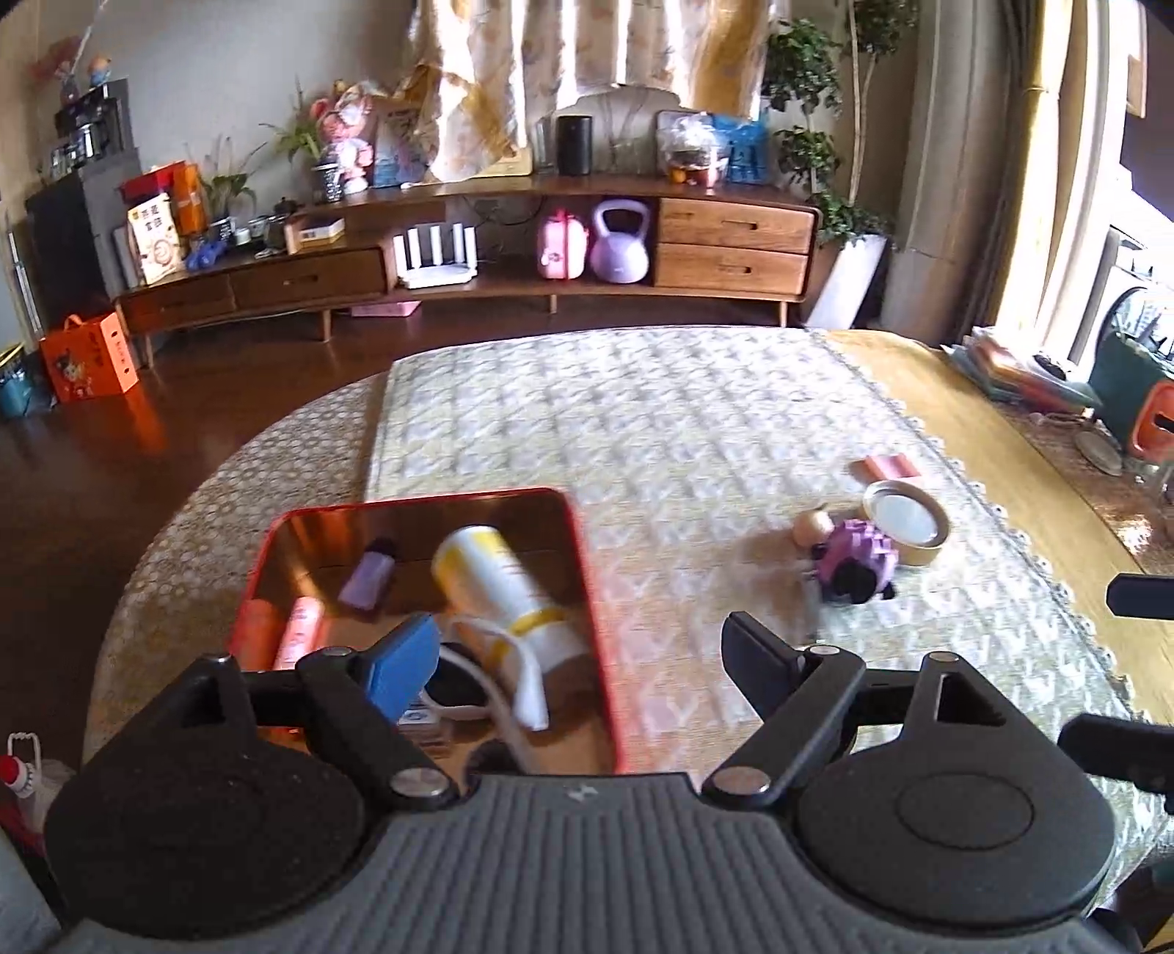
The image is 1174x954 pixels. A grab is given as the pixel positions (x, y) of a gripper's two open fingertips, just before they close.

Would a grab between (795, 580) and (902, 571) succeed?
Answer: Yes

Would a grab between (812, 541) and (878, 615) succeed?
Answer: Yes

